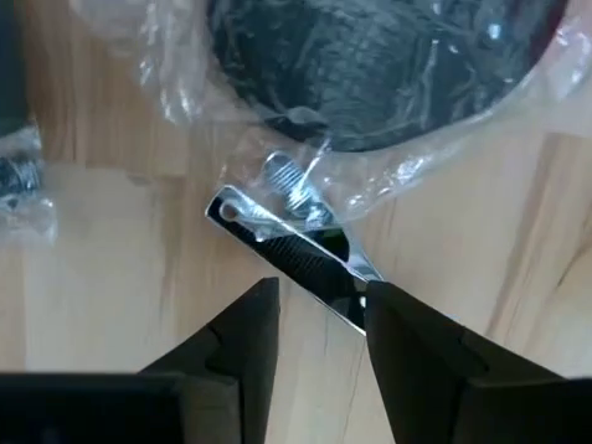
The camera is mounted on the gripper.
Judging from the image, how far is the dark grey round disc near <370, 48> from the little silvery clipper near <297, 247>? Answer in a sentence. -> The distance is about 2.3 inches.
What's the z-distance of the dark grey round disc near <370, 48> from the camera? Tell me briefly. -> About 4.1 inches.
How far is point <325, 391> from where the picture was taken? Tell me briefly. -> Roughly 5.7 inches from the viewpoint.
